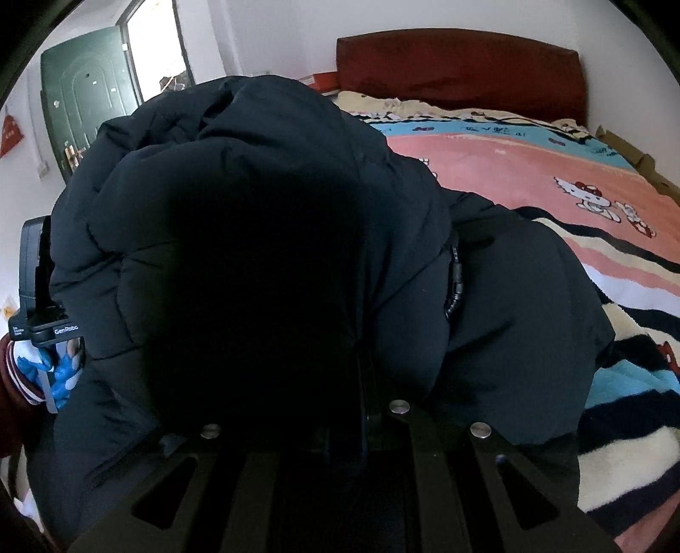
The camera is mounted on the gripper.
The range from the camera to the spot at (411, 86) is 41.3 in.
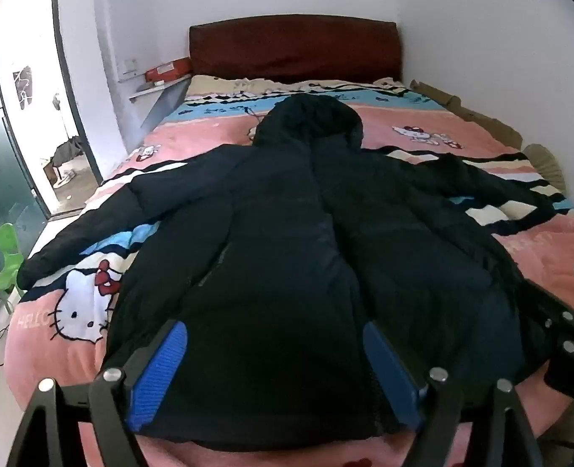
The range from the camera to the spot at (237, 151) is 21.2 in.
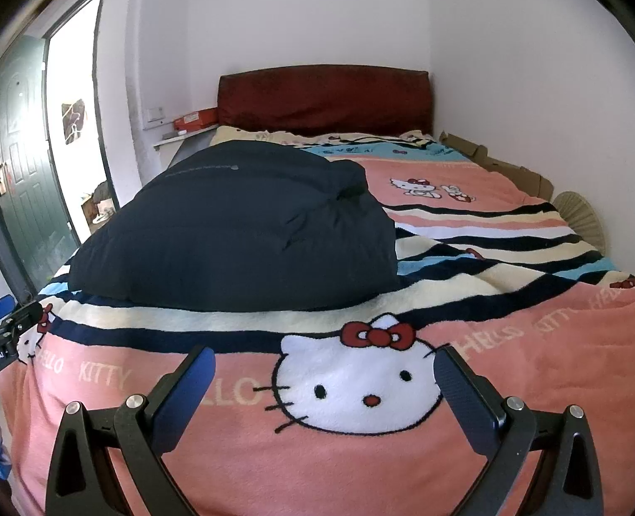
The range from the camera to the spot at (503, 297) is 10.5 in.
